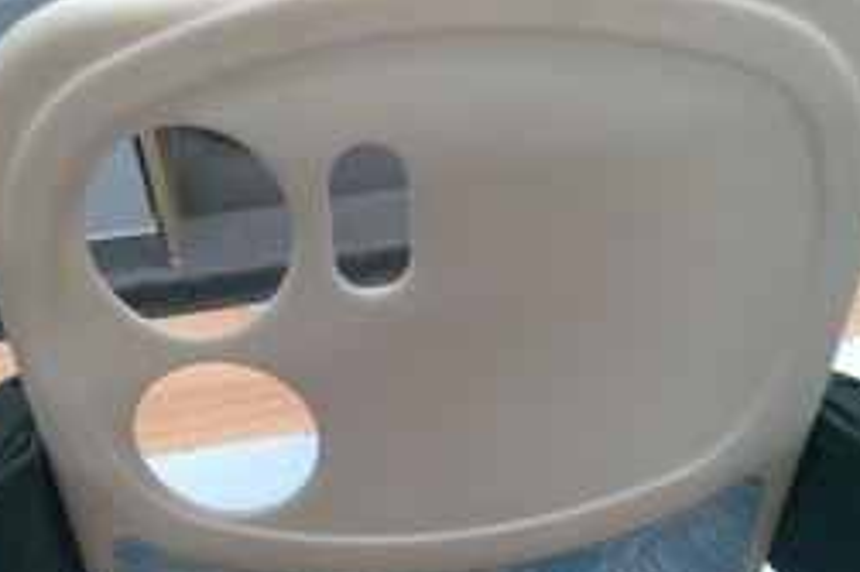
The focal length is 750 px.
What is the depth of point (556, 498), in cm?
7.1
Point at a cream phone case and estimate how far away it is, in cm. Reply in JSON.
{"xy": [443, 282], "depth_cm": 6.1}
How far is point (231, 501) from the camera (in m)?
0.23
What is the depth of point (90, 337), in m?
0.06
